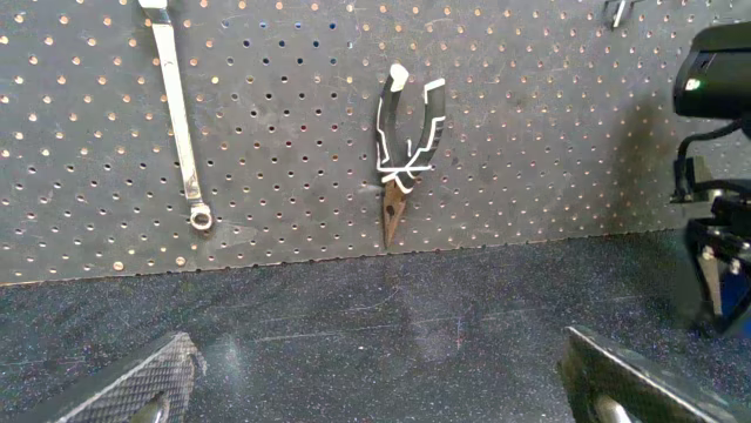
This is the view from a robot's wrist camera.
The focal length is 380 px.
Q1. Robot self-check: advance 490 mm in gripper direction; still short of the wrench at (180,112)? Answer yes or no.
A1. no

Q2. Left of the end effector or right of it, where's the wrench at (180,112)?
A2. left

